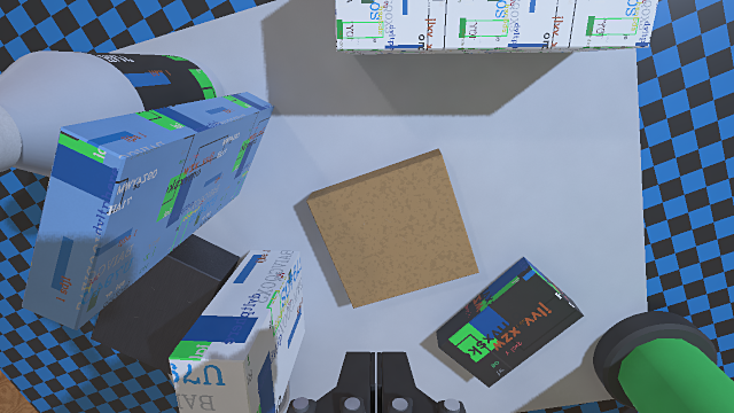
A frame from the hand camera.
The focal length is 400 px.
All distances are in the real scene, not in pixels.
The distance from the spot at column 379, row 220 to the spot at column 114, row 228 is 18.4 cm.
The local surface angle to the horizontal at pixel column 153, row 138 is 90 deg.
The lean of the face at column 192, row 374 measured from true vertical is 90 deg.
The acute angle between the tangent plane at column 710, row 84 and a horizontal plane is 0 deg.
